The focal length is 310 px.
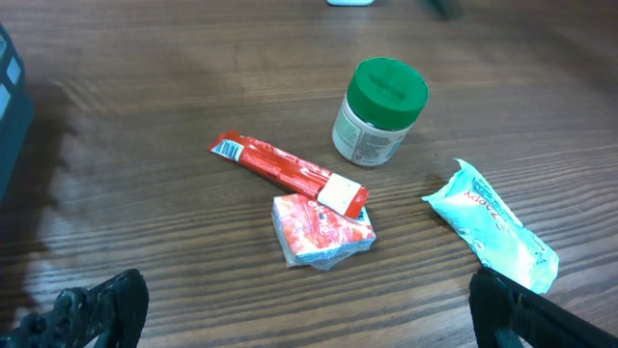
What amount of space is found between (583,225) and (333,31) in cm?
37.6

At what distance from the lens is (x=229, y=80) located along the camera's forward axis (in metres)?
0.349

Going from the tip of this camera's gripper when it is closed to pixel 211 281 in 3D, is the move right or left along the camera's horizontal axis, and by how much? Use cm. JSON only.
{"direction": "left", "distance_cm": 7.2}

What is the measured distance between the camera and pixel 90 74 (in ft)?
1.047

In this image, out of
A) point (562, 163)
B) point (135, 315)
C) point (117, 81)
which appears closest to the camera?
point (135, 315)

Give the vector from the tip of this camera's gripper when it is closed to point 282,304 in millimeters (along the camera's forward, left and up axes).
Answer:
(139, 20, -63)

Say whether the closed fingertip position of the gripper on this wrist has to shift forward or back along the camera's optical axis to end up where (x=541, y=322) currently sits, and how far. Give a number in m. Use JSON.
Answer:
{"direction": "back", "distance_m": 0.029}

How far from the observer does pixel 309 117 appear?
340 mm

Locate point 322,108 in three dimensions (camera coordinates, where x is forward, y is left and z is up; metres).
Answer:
(0.350, -0.013, 0.074)

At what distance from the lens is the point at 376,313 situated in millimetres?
242

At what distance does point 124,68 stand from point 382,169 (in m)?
0.294

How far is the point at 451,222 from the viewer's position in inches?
11.18

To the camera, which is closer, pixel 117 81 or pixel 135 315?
pixel 135 315

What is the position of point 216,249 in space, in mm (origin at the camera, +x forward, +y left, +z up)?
(246, 73, -59)

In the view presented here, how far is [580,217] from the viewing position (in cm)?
33.1

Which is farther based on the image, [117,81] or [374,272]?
[117,81]

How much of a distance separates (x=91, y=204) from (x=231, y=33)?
0.260 m

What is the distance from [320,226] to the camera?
0.791 ft

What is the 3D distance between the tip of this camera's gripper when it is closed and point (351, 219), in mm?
154

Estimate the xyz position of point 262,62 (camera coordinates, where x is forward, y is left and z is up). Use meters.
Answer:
(0.375, 0.057, 0.135)

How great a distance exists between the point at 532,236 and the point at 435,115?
16.8 centimetres

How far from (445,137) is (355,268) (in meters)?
0.197

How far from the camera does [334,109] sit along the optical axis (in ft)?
1.159

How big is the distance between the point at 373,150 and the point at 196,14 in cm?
29.7

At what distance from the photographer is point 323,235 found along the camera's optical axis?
238mm

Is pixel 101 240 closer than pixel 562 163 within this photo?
Yes

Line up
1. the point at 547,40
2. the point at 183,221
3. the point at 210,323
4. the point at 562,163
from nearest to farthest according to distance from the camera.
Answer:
the point at 210,323
the point at 183,221
the point at 562,163
the point at 547,40
